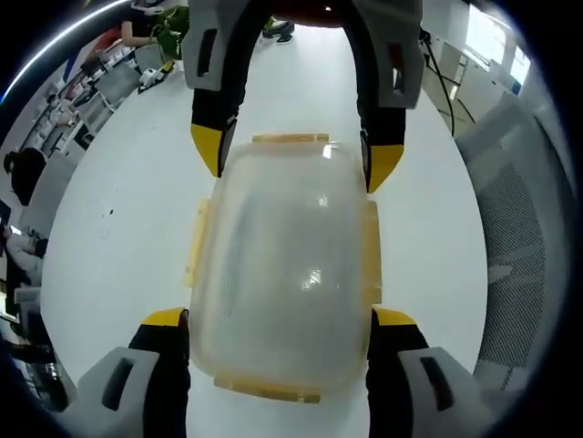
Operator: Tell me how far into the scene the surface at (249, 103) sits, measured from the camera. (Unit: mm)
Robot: 290 mm
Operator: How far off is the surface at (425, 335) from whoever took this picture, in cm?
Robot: 12.7 cm
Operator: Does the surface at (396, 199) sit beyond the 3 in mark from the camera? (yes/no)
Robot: yes
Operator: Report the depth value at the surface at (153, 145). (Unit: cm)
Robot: 29.3 cm
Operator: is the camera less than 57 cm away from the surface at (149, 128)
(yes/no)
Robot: yes
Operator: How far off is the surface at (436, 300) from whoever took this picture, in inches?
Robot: 5.4 in
